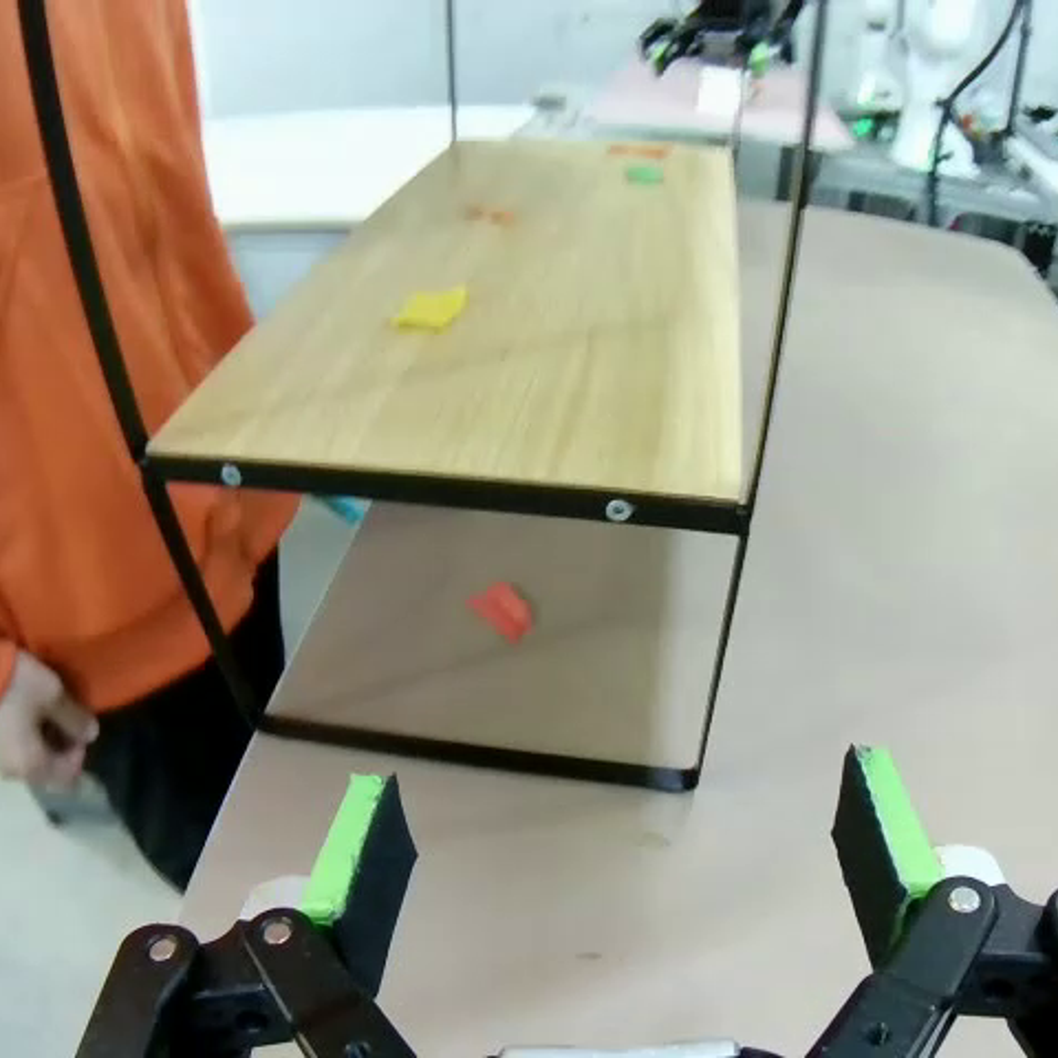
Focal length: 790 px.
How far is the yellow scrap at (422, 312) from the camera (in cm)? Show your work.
Real size ~ 2.8 cm
Edges: (397, 316), (465, 307)
Size in the image = sqrt((465 - 397)**2 + (316 - 307)**2) = 69 px
Distance = focal length * real size / size in the image = 790 * 2.8 / 69 = 32.1 cm
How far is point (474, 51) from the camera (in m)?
2.88
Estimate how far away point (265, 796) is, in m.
0.33
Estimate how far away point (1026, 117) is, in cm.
199.3
